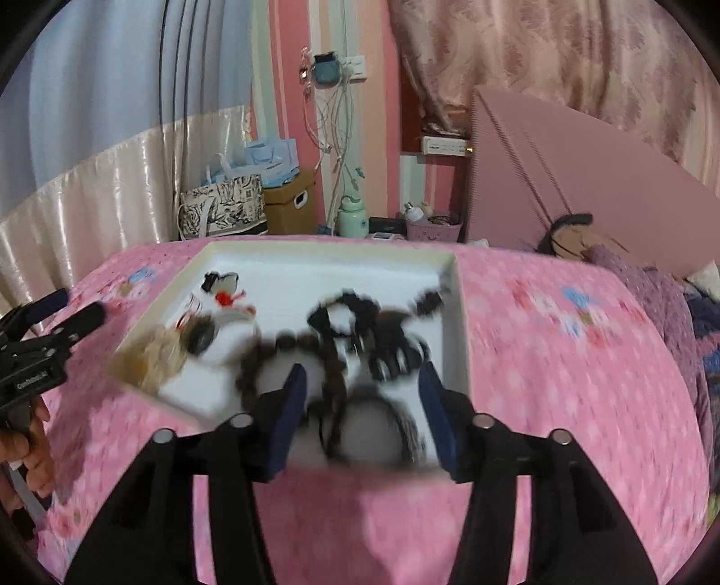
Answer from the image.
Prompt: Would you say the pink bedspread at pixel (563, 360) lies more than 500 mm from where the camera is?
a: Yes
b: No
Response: b

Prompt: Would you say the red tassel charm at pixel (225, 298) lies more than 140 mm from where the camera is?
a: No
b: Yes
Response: b

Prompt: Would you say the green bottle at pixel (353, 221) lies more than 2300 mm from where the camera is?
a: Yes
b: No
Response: b

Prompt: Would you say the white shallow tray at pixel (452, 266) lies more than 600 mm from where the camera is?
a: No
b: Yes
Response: a

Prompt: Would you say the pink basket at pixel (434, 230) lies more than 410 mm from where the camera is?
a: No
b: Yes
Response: b

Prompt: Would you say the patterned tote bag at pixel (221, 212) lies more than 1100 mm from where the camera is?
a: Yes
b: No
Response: b

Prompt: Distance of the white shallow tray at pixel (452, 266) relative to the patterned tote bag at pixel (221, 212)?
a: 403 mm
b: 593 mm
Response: b

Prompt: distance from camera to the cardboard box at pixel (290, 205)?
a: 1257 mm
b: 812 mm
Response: b

